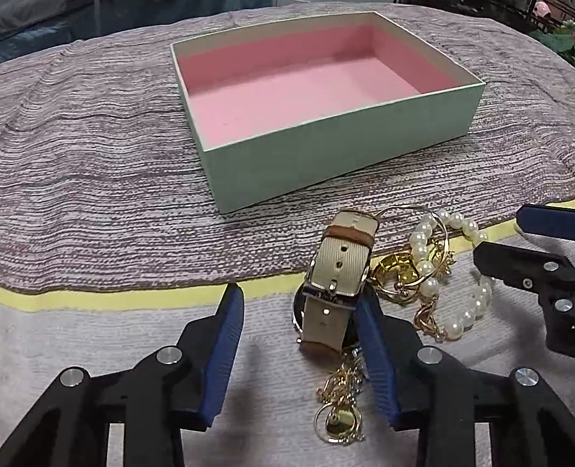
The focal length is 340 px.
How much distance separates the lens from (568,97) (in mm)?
328

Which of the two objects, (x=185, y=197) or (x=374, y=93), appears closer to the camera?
(x=185, y=197)

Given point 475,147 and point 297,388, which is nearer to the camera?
point 297,388

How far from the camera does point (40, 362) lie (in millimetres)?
125

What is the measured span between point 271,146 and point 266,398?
0.386 ft

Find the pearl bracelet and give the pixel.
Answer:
(449, 284)

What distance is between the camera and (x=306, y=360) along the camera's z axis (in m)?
0.141

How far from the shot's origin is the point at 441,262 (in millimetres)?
158

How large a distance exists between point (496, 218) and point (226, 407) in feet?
0.607

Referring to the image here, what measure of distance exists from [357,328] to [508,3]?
3.196 feet

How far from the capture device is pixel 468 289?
156 millimetres

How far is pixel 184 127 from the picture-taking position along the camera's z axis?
0.784 ft

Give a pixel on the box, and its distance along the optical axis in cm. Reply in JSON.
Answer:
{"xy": [342, 158], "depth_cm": 19.2}

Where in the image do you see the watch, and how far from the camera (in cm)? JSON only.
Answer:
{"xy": [334, 289], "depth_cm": 10.7}

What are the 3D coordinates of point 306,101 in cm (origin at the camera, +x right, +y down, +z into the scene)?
(1.5, -10.5, 25.4)

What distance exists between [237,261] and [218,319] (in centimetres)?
7.4

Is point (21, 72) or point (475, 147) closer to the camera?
point (475, 147)

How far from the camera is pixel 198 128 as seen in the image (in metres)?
0.163

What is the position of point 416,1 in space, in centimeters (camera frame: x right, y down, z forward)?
(34.2, -61.1, 69.2)

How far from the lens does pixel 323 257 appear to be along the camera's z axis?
0.110 meters
